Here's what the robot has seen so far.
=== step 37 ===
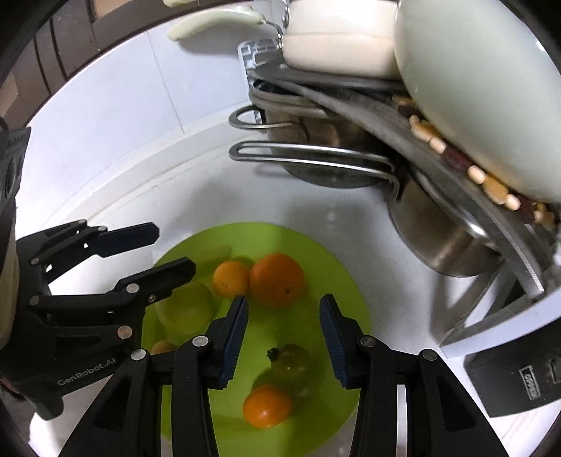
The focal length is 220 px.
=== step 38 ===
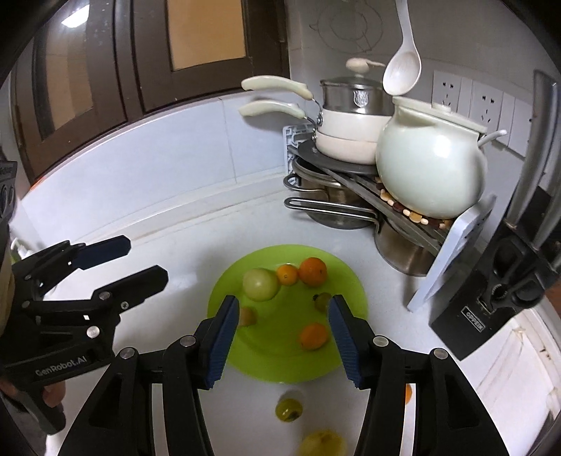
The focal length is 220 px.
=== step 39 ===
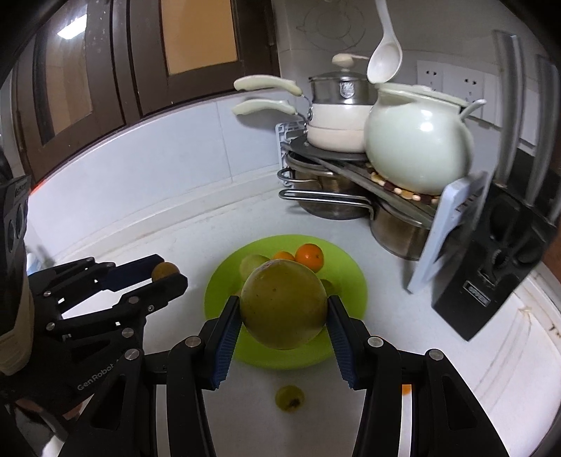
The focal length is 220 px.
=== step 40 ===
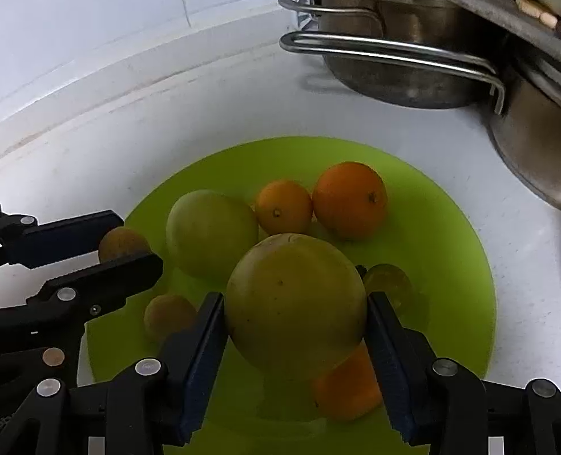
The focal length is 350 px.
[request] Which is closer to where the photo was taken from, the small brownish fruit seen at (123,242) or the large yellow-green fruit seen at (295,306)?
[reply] Depth-wise, of the small brownish fruit seen at (123,242) and the large yellow-green fruit seen at (295,306), the nearer is the large yellow-green fruit.
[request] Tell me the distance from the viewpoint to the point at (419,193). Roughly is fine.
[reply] The range from the camera to the point at (419,193) is 20 cm.
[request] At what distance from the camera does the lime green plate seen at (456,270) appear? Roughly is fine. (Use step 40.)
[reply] Looking through the camera, the lime green plate seen at (456,270) is about 17 cm away.
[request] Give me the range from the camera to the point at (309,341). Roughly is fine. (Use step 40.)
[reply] Measured from the camera, the point at (309,341) is 10 cm away.
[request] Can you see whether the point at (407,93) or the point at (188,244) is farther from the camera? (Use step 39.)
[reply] Ranking the point at (407,93) and the point at (188,244) by depth, the farther comes out as the point at (188,244).
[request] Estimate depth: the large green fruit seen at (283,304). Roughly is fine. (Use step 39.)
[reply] The picture puts the large green fruit seen at (283,304) at a depth of 9 cm.
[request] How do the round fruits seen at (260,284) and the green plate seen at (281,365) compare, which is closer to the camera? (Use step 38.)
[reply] Of the round fruits seen at (260,284) and the green plate seen at (281,365), the shallower in depth is the green plate.
